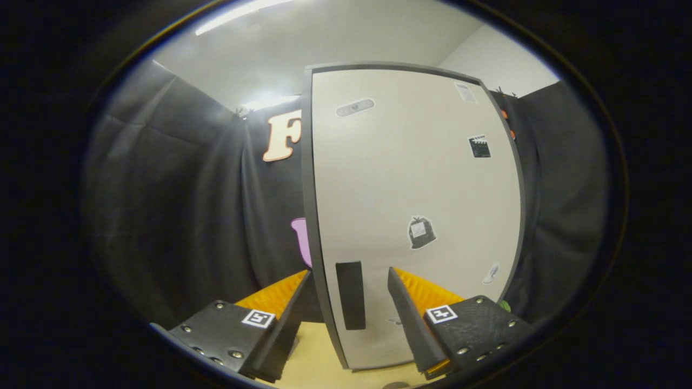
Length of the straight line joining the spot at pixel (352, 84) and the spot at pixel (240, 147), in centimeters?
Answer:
85.0 cm
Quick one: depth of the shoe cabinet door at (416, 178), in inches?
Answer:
7.9 in
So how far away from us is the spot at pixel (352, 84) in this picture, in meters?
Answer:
0.203 m
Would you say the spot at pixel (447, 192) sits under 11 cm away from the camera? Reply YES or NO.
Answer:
NO
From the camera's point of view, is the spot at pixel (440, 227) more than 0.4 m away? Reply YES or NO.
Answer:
NO
